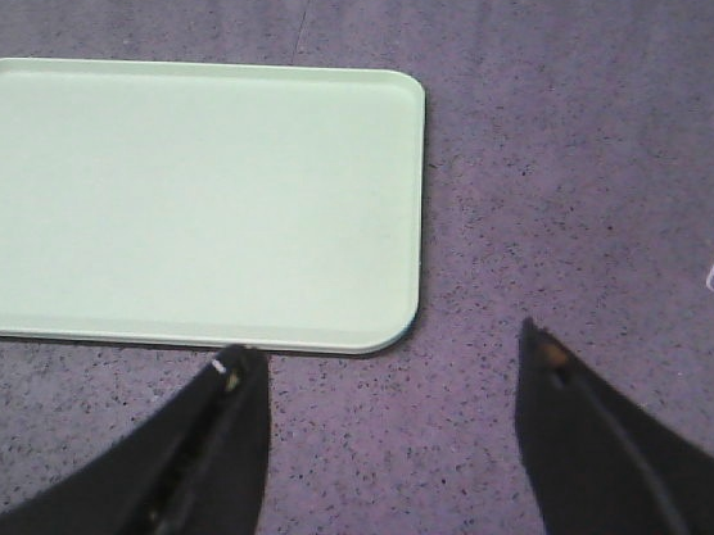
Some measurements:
Input: left or right of the gripper, the tray at pixel x=158, y=202?
Output: Left
Input: Tool tip moves 20 centimetres along its heading. Still short of the tray at pixel x=158, y=202 afterwards?
Output: Yes
